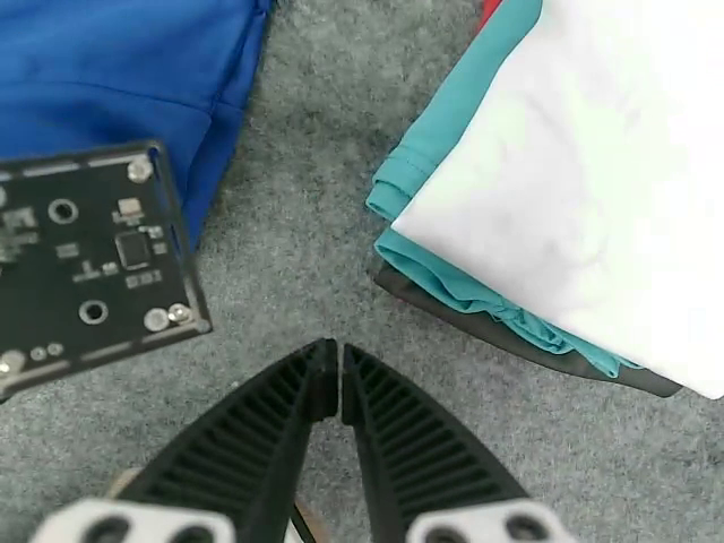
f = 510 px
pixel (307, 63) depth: 9.9 inches
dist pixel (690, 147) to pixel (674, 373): 3.5 inches
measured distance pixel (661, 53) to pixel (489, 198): 3.5 inches
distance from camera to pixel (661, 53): 7.9 inches
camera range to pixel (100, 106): 8.9 inches
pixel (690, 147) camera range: 7.9 inches
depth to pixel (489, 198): 7.8 inches
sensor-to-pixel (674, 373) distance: 8.1 inches
